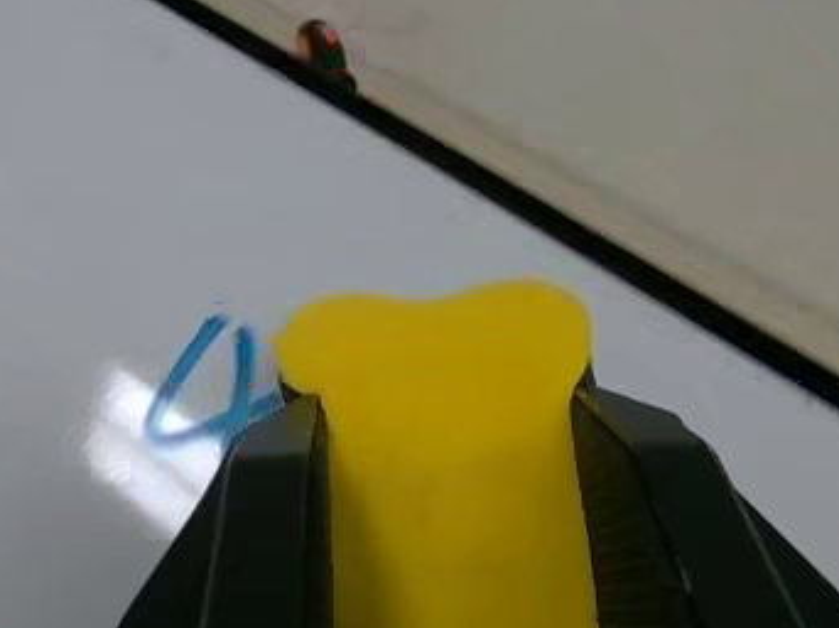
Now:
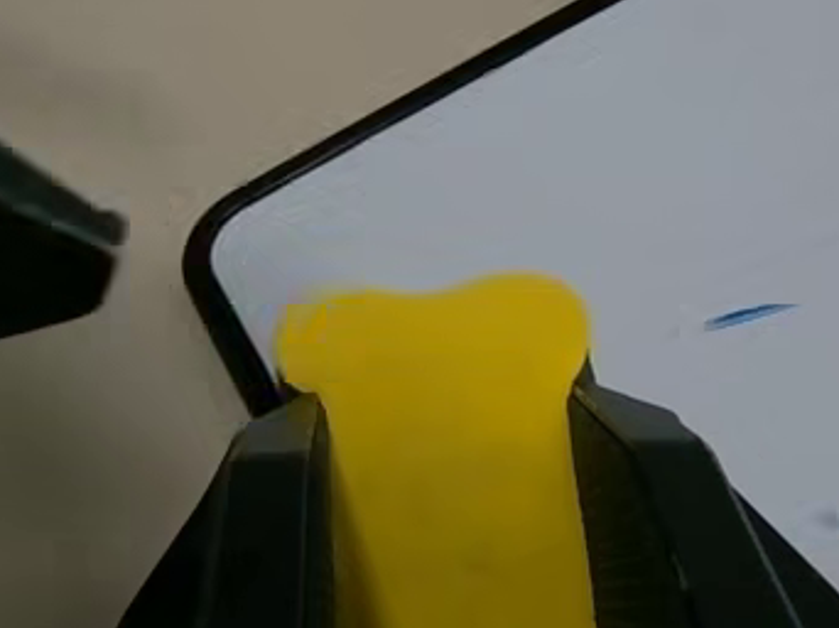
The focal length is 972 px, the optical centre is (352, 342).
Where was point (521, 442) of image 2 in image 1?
moved
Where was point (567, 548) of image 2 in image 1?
moved
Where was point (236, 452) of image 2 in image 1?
on the gripper
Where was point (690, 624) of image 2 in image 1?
on the gripper
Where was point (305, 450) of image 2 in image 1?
on the gripper
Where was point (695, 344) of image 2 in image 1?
out of view
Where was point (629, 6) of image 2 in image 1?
out of view
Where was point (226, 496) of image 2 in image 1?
on the gripper
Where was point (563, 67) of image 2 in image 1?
out of view
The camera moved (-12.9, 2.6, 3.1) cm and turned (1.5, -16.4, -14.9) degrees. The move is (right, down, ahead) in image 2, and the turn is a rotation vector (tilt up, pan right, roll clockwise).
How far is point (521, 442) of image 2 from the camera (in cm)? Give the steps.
Match in image 1: it moved, so can't triangulate
Depth by eye ≈ 9.7 cm
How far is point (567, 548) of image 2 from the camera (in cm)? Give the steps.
Match in image 1: it moved, so can't triangulate
Depth by eye ≈ 9.1 cm
